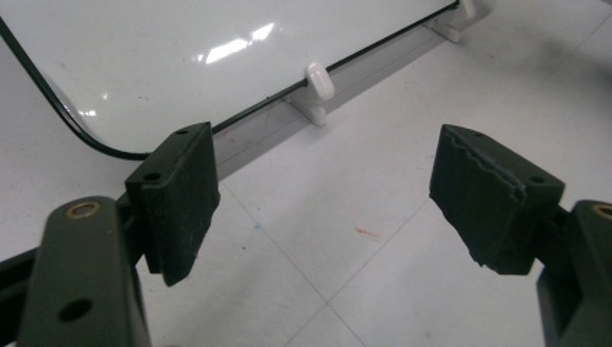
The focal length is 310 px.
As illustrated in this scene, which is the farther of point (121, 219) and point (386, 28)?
point (386, 28)

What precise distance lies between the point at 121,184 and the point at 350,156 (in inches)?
4.94

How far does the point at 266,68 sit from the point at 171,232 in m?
0.111

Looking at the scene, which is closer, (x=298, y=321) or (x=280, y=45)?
(x=298, y=321)

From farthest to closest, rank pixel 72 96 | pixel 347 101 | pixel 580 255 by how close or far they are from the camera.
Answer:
pixel 347 101, pixel 72 96, pixel 580 255

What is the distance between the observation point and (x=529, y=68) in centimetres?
27.0

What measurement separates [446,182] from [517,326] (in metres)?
0.102

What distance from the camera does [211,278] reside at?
13.9cm

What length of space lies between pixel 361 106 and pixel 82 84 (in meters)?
0.157

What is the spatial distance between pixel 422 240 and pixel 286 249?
2.83 inches

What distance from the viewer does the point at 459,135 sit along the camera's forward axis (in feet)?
0.302

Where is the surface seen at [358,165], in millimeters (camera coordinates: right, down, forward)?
(32, -4, 186)

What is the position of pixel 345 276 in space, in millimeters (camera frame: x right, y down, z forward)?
(20, 49, 148)

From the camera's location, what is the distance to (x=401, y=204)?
0.175 m

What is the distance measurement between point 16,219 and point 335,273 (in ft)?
0.491

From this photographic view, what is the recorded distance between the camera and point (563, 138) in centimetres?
22.5

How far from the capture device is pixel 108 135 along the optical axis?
126mm

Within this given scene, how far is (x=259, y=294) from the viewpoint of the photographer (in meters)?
0.138

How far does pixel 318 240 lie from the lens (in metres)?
0.156

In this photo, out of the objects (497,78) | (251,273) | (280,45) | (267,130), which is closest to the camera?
(251,273)

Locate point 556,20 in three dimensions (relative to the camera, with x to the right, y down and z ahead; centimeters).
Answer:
(26.6, -16.0, 32.7)

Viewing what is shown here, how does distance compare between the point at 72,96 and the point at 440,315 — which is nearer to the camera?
the point at 72,96

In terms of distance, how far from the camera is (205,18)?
0.478 ft
